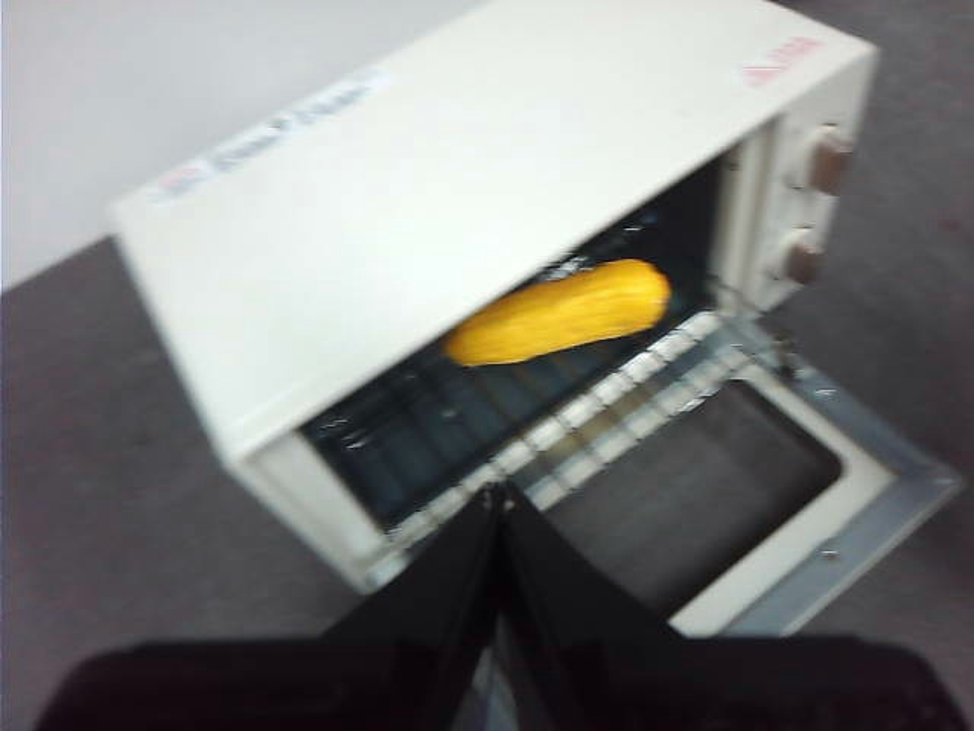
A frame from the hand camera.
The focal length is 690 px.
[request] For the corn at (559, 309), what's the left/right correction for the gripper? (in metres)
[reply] right 0.033
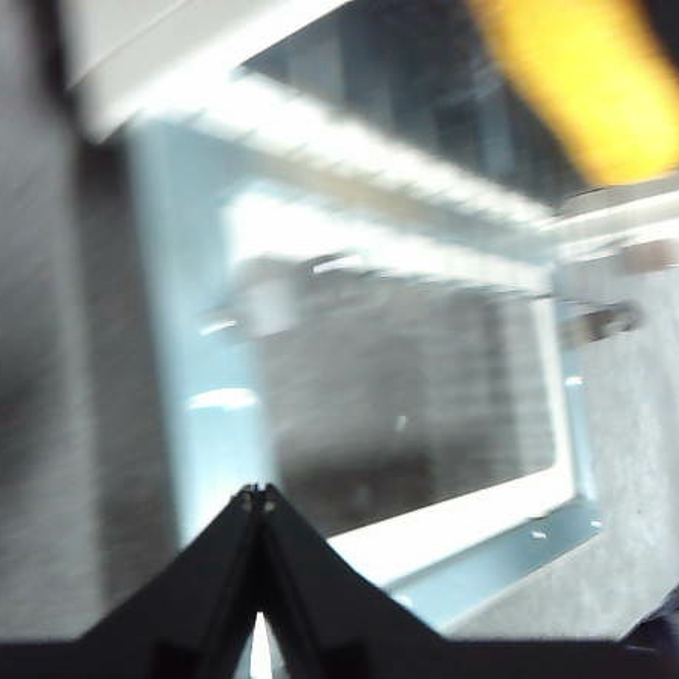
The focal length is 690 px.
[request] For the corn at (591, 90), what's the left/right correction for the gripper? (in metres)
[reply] right 0.123
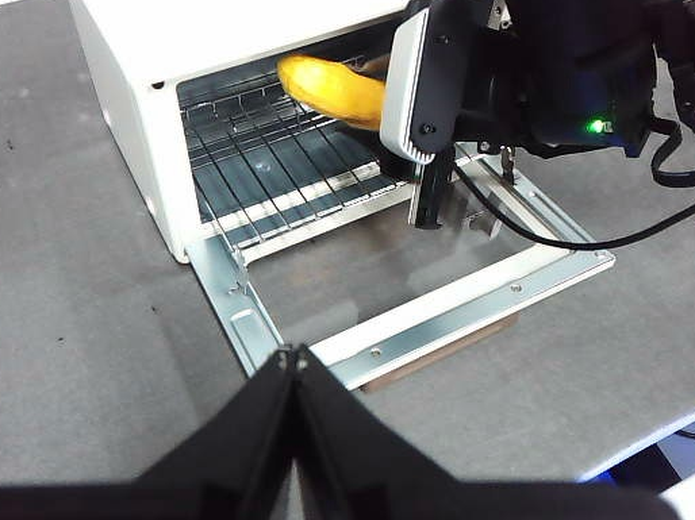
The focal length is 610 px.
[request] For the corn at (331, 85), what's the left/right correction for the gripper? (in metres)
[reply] right 0.023
